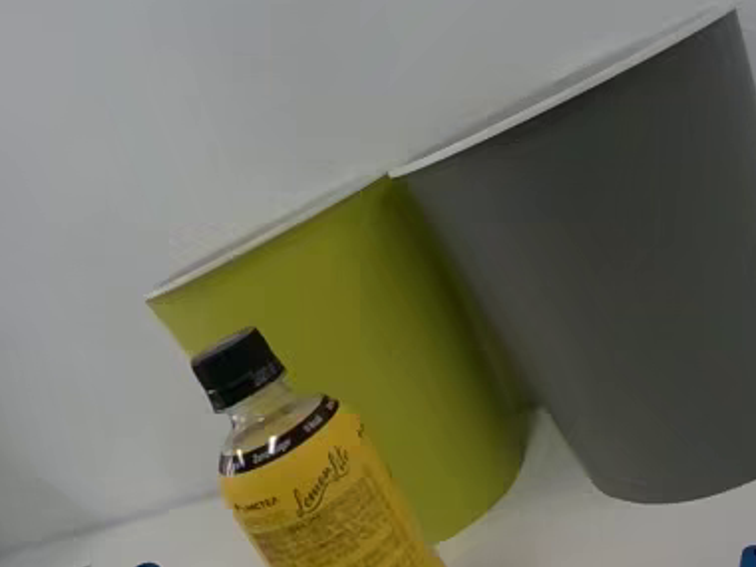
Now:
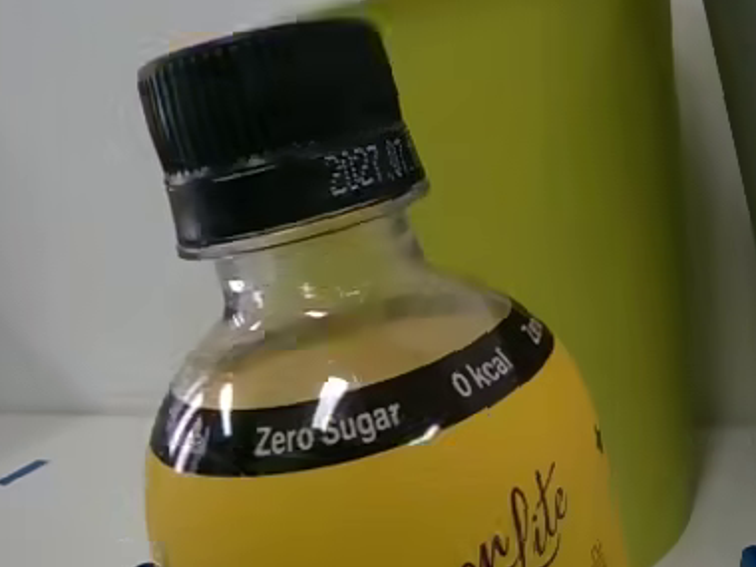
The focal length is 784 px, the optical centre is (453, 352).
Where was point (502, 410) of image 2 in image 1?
[320, 432]
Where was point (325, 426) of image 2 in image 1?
[272, 450]
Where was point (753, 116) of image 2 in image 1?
[451, 256]
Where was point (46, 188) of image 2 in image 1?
[40, 363]
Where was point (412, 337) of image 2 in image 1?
[290, 418]
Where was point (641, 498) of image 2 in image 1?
[476, 462]
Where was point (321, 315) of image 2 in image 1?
[262, 419]
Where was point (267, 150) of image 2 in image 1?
[235, 378]
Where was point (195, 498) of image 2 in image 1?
[240, 480]
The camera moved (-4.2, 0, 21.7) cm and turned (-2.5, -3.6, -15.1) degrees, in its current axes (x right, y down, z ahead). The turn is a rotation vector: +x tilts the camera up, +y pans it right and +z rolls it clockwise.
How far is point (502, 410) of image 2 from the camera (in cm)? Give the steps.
In image 1: (320, 432)
Lens distortion: small
Corrected for the turn = (320, 432) rotated by (2.5, 3.6, 15.1) degrees = (358, 367)
Disparity in x = 358 - 502 = -144 px
Pixels from centre = 358 - 453 = -95 px
Depth = (focal length * move right - pixels from centre * move ahead) / disparity = (784 * (-4.2) - (-95) * 21.7) / (-144) = (-3292.8 - (-2061.5)) / (-144) = -1231.3 / (-144) = 8.6 cm
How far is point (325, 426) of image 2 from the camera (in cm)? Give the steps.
In image 1: (272, 450)
Lens distortion: small
Corrected for the turn = (272, 450) rotated by (2.5, 3.6, 15.1) degrees = (309, 372)
Disparity in y = 372 - 426 = -54 px
Pixels from centre = 372 - 352 = 20 px
Depth = (focal length * move down - pixels from centre * move ahead) / disparity = (784 * 0 - 20 * 21.7) / (-54) = (0 - 434) / (-54) = -434 / (-54) = 8.0 cm
